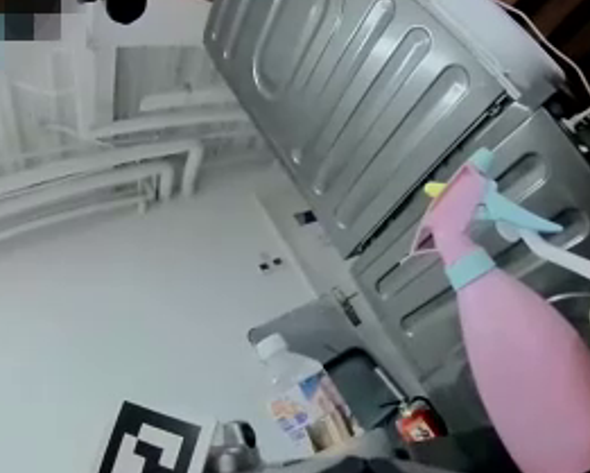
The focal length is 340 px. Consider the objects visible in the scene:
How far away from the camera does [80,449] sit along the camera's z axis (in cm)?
143.0

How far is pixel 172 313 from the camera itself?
202.5 cm

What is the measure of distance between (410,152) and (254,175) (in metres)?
2.469

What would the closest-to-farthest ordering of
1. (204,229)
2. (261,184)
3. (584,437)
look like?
(584,437) → (204,229) → (261,184)

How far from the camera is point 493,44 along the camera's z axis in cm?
43.2

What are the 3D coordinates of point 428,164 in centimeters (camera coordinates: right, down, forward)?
(21.8, -12.6, 54.0)

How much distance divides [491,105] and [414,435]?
92.9 centimetres

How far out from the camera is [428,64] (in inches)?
19.64

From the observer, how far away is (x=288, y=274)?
8.119 ft

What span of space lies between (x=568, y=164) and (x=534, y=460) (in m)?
0.388

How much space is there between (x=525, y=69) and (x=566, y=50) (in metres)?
1.855

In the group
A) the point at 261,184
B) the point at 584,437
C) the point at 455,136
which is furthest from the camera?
the point at 261,184

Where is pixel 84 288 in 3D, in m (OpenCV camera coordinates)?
(-1.264, 0.273, 1.938)

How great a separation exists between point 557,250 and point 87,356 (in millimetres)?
2122

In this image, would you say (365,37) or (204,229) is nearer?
(365,37)

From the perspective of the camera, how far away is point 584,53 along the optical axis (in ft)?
4.767

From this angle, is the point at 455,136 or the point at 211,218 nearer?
the point at 455,136

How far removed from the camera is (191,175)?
2.433m

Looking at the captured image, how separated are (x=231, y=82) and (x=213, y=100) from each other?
1.244m

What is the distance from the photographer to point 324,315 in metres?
2.179

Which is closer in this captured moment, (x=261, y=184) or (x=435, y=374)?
(x=435, y=374)

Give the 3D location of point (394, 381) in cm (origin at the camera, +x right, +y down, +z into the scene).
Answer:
(61.8, 92.4, 197.2)

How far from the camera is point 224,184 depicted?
277.8cm
